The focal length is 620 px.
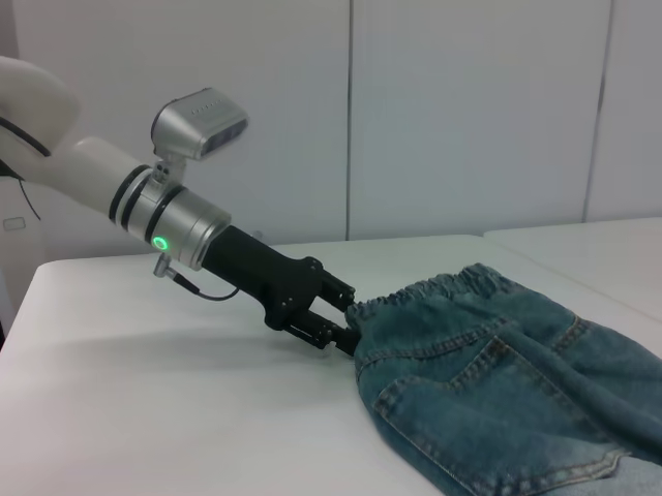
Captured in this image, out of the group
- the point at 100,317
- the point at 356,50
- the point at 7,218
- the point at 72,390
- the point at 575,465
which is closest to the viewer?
the point at 575,465

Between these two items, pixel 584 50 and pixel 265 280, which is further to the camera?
pixel 584 50

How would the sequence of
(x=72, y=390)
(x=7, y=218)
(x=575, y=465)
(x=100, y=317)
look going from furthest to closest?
(x=7, y=218)
(x=100, y=317)
(x=72, y=390)
(x=575, y=465)

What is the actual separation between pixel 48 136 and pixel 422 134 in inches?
19.51

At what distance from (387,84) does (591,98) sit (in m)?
0.301

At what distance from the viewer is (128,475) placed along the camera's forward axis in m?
0.372

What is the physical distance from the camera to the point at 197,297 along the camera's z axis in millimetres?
656

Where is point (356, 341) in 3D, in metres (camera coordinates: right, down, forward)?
(0.015, 0.075, 0.508)

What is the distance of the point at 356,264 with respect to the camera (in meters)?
0.765

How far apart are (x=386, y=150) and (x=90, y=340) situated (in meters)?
0.441

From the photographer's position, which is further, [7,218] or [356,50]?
[7,218]

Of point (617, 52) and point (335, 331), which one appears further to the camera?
point (617, 52)

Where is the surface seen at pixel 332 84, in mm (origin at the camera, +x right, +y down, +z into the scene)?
(-6, -204, 772)

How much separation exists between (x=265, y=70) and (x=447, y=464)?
529mm

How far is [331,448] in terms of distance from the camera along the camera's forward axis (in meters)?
0.397

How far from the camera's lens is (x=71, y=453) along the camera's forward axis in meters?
0.393

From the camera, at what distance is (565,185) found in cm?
91.7

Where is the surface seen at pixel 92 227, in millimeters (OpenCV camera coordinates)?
(-302, -27, 776)

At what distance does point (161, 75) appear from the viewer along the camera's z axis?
28.56 inches

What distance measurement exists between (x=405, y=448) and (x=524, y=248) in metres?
0.503

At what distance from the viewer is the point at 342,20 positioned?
0.749 metres

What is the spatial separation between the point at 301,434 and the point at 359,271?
0.345 meters

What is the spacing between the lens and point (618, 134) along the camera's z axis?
91.0cm
